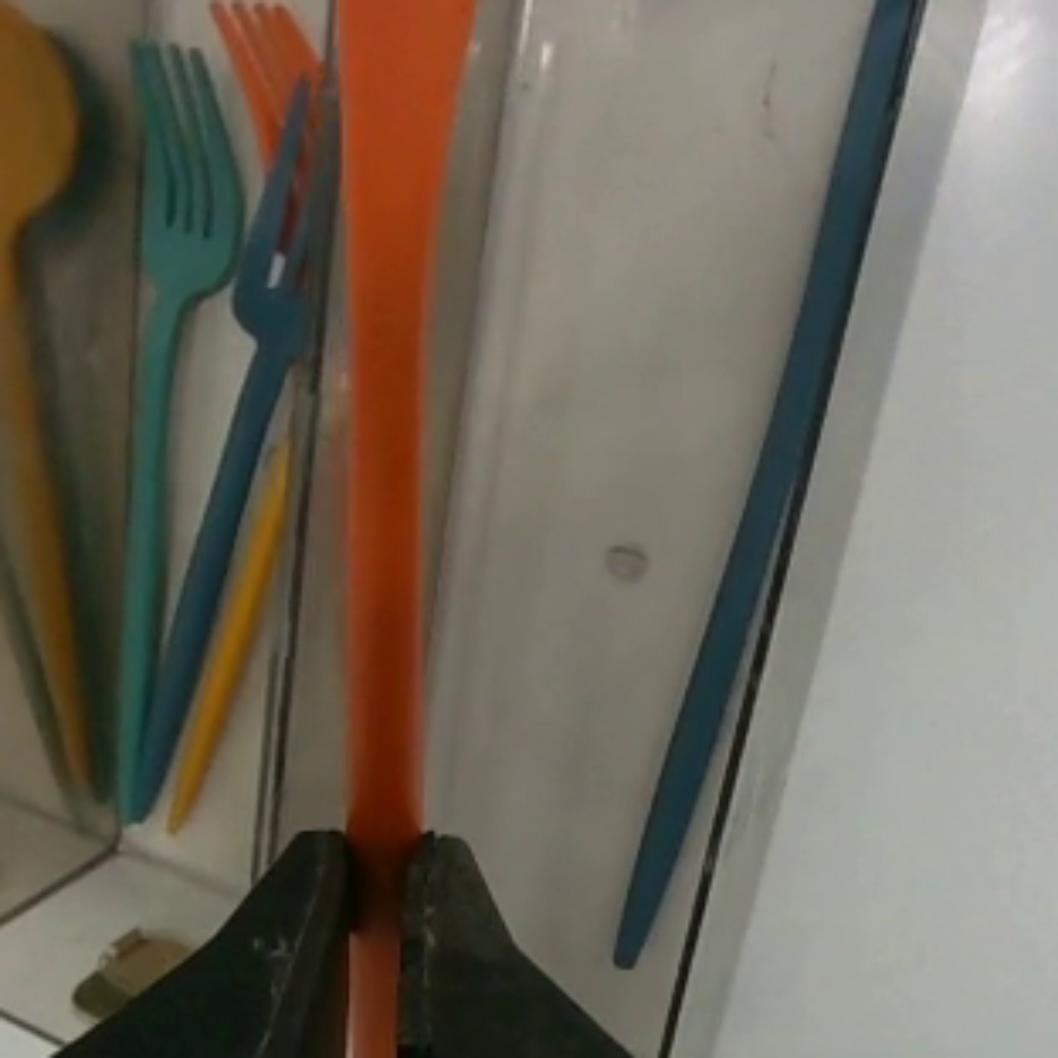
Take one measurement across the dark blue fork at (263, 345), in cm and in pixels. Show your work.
Actual size: about 13.5 cm
Opposite edges: (186, 719), (311, 115)
Size in the image = sqrt((311 - 186)^2 + (719 - 115)^2) = 617 px
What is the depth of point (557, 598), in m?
0.260
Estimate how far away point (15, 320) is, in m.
0.258
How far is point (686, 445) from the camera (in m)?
0.238
